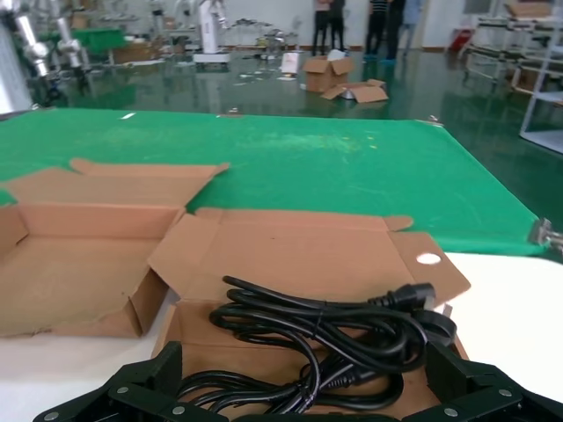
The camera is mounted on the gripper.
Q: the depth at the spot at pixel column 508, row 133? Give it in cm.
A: 290.3
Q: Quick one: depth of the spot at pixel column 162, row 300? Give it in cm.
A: 38.5
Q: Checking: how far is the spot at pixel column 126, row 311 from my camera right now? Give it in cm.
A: 31.4
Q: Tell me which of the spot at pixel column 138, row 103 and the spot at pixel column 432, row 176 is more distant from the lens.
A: spot at pixel column 138, row 103
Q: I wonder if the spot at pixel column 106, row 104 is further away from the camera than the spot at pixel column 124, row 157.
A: yes
